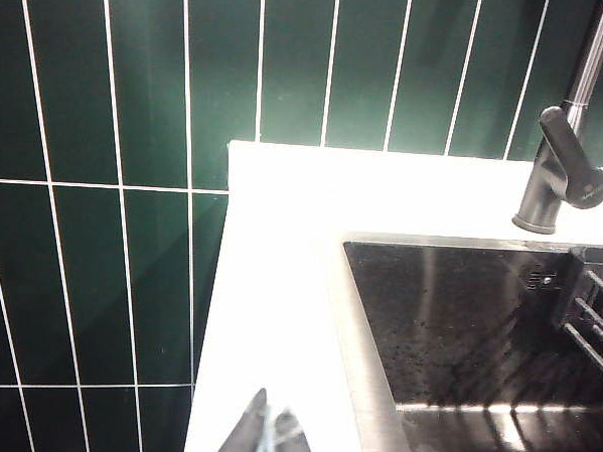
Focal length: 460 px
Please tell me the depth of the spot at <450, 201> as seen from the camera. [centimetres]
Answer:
approximately 56.5 cm
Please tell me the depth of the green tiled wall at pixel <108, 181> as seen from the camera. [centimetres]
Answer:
approximately 54.2 cm
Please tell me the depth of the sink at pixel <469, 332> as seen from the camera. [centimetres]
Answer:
approximately 48.8 cm
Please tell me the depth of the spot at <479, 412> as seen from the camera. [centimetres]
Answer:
approximately 52.5 cm
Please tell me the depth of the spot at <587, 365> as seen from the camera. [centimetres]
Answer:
approximately 51.5 cm
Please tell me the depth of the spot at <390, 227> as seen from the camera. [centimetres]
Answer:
approximately 48.5 cm
